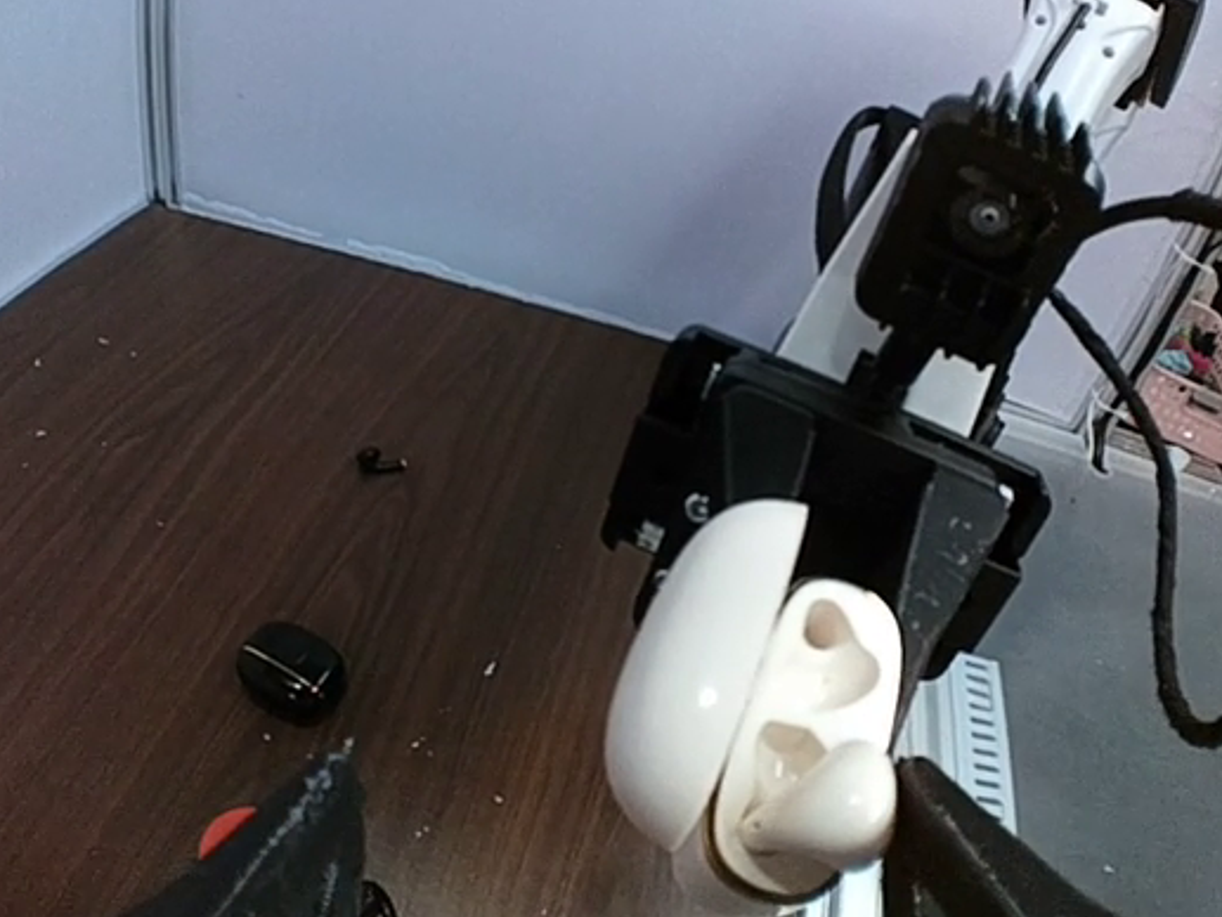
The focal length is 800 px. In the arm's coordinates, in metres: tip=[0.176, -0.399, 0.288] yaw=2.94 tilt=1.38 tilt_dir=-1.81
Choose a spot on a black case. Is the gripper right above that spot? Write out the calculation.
Black case: pixel (287, 670)
Spot straight below the gripper: (621, 805)
Gap right in the picture ≈ -0.121 m
Gap up in the picture ≈ 0.164 m
Picture right, in the arm's axes = (cos(yaw), sin(yaw)) = (cos(2.94), sin(2.94)) = (-0.980, 0.200)
Picture up, in the arm's axes = (-sin(yaw), cos(yaw)) = (-0.200, -0.980)
Move = gap right * picture right + gap up * picture up = -0.121 * (-0.980, 0.200) + 0.164 * (-0.200, -0.980) = (0.086, -0.185) m
New position = tip + move = (0.176, -0.399) + (0.086, -0.185) = (0.262, -0.584) m
Length of the move = sqrt(0.086^2 + (-0.185)^2) = 0.204 m
Lined up (within 0.02 m)? 0.204 >= 0.02, so no
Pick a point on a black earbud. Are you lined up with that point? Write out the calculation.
Black earbud: pixel (381, 462)
Spot straight below the gripper: (621, 805)
Gap right in the picture ≈ -0.114 m
Gap up in the picture ≈ 0.346 m
Picture right, in the arm's axes = (cos(yaw), sin(yaw)) = (cos(2.94), sin(2.94)) = (-0.980, 0.200)
Picture up, in the arm's axes = (-sin(yaw), cos(yaw)) = (-0.200, -0.980)
Move = gap right * picture right + gap up * picture up = -0.114 * (-0.980, 0.200) + 0.346 * (-0.200, -0.980) = (0.043, -0.362) m
New position = tip + move = (0.176, -0.399) + (0.043, -0.362) = (0.219, -0.761) m
Length of the move = sqrt(0.043^2 + (-0.362)^2) = 0.365 m
Lined up (within 0.02 m)? 0.365 >= 0.02, so no
